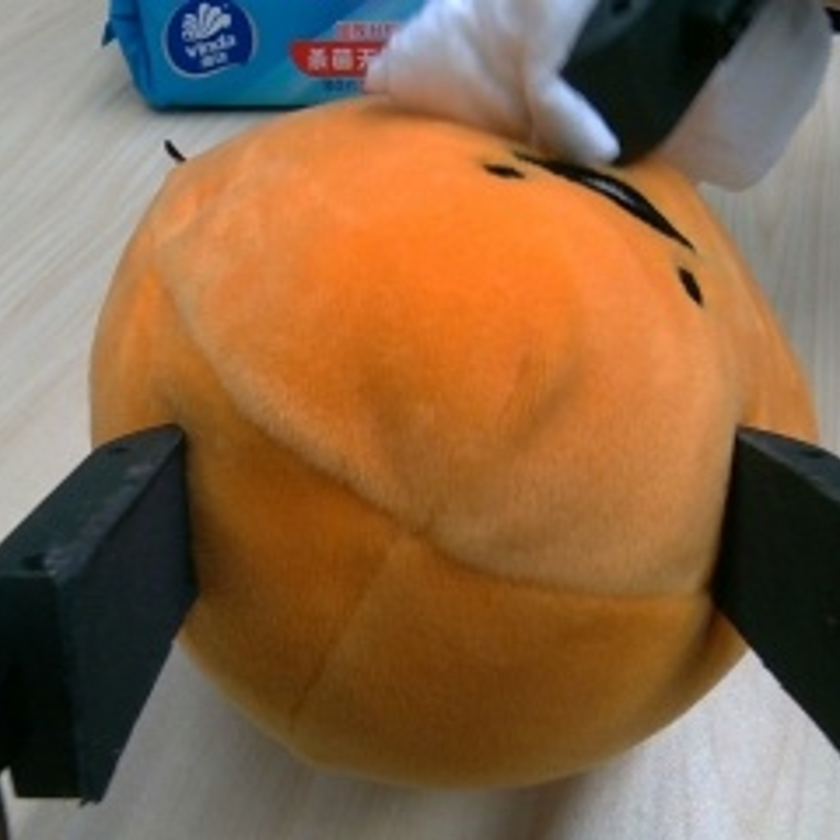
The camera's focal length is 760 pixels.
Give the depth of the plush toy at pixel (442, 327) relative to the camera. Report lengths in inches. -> 2.9
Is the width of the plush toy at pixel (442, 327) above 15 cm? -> no
